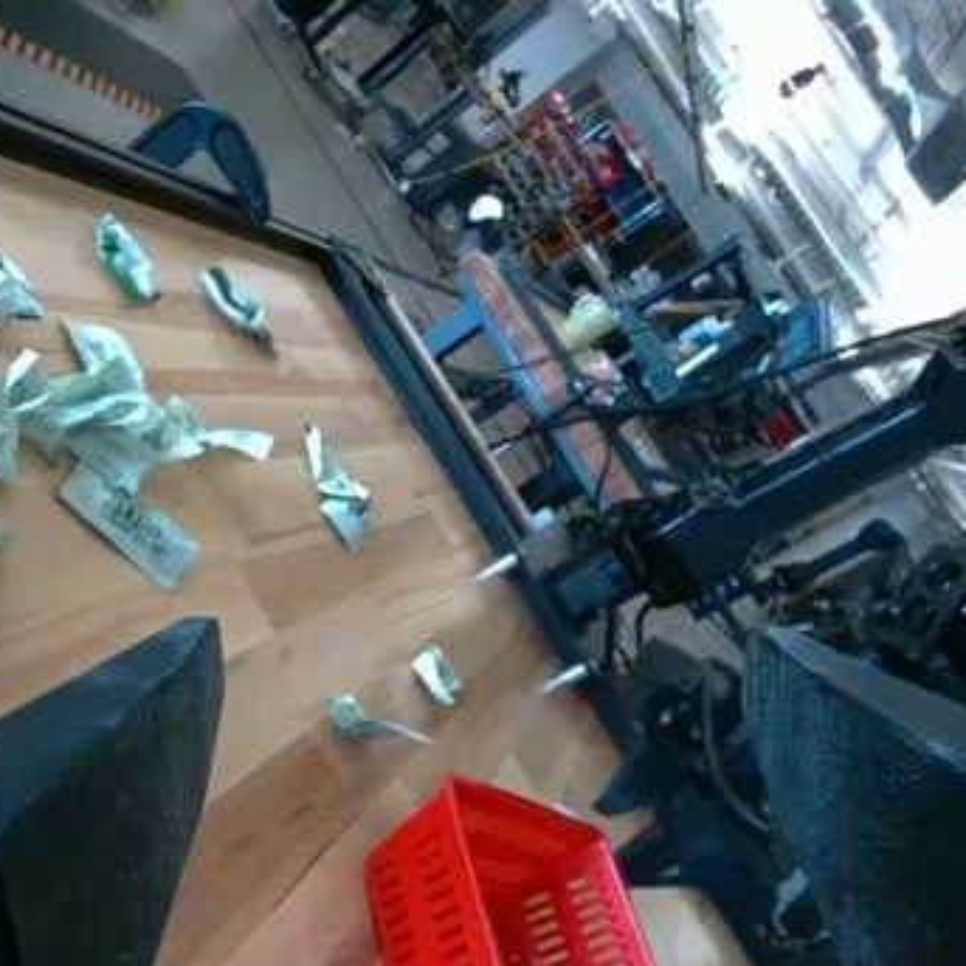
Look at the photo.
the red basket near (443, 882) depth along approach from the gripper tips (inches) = 7.2
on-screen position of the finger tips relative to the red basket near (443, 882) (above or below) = above
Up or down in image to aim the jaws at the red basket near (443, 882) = down
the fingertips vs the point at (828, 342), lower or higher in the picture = lower
